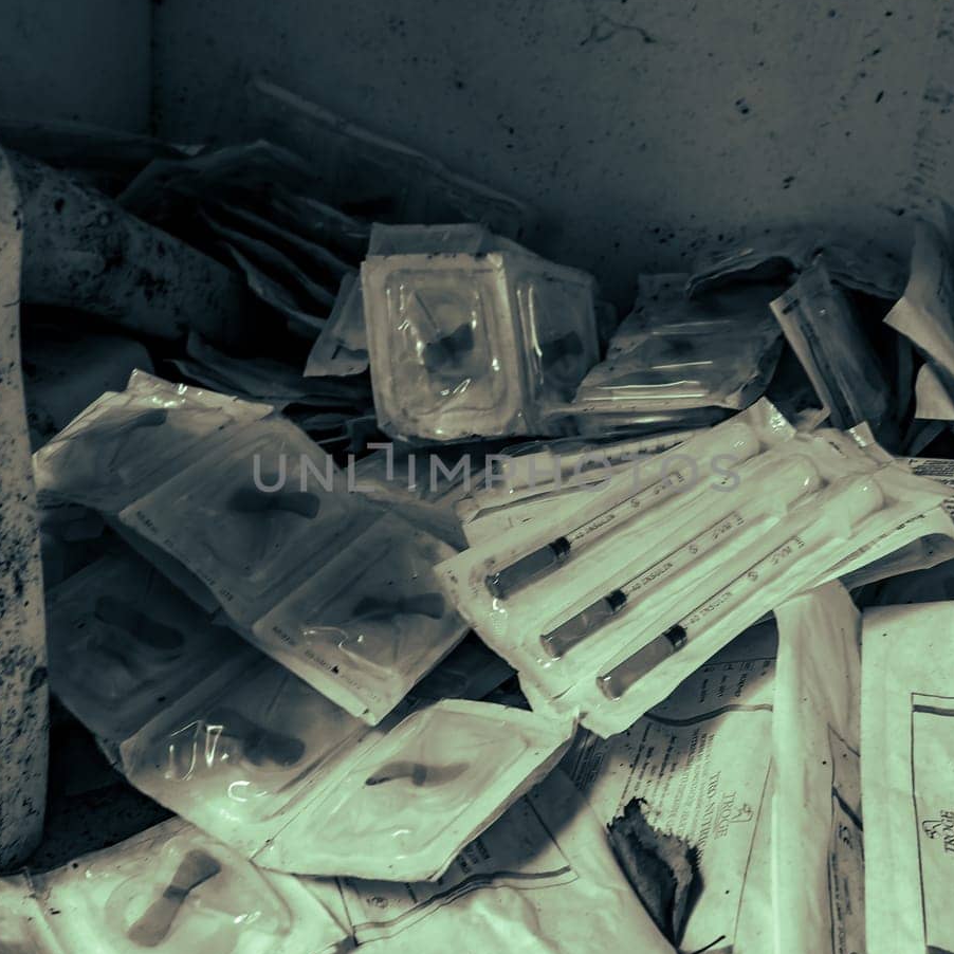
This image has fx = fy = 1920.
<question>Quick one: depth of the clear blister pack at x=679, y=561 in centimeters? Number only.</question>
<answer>72</answer>
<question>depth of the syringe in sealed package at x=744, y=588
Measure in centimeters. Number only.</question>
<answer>70</answer>
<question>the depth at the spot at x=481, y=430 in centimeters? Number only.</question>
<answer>83</answer>
